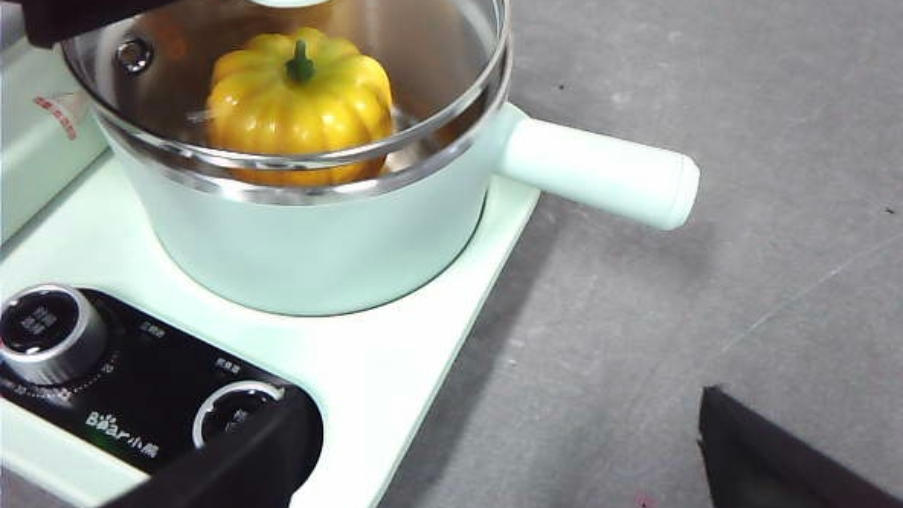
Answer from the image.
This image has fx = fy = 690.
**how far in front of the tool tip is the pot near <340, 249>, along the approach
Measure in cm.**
That'd be 12.9 cm.

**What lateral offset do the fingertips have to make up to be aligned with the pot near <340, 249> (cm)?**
Something like 5.9 cm to the left.

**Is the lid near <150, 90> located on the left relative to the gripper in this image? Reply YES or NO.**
YES

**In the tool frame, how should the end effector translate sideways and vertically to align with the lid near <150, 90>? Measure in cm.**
The gripper should go 13.5 cm to the left and 3.2 cm up.

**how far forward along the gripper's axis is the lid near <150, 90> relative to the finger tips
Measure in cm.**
Close to 16.6 cm.

